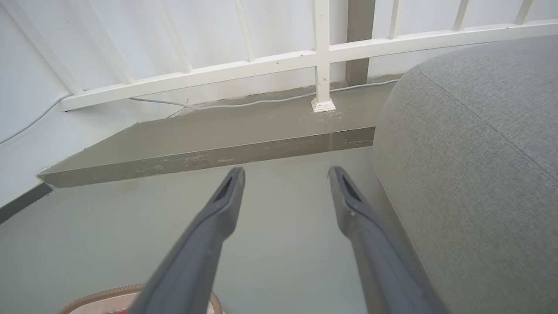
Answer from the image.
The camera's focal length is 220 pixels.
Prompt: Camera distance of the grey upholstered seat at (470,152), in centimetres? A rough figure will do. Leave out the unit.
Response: 21

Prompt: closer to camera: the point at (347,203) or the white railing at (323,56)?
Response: point at (347,203)

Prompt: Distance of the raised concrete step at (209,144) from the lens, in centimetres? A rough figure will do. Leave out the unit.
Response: 67

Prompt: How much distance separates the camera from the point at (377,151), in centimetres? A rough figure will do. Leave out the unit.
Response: 42

